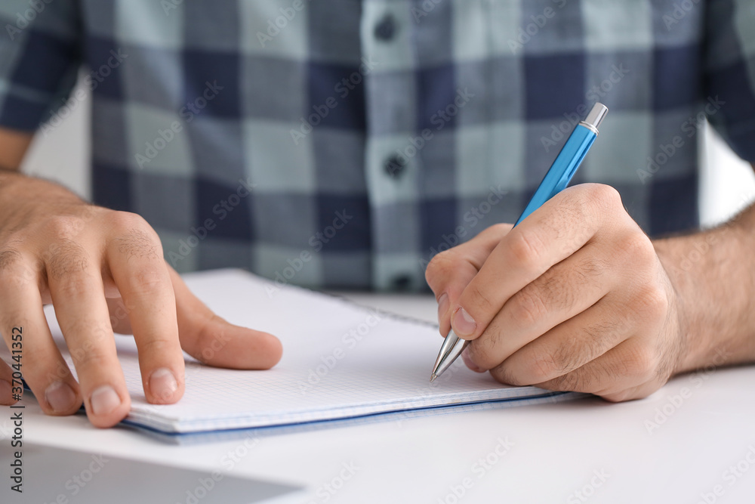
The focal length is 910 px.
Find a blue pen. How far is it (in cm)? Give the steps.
Pixel: (538, 199)
Endpoints: (429, 380), (602, 103)
Size in the image = √((602 − 429)² + (380 − 103)²) = 327 px
Real size ≈ 13.5 cm
Distance = focal length × real size ÷ size in the image = 910 × 13.5 ÷ 327 = 37.6 cm
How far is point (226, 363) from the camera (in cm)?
39.1
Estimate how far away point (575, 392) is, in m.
0.39
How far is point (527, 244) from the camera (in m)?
0.34
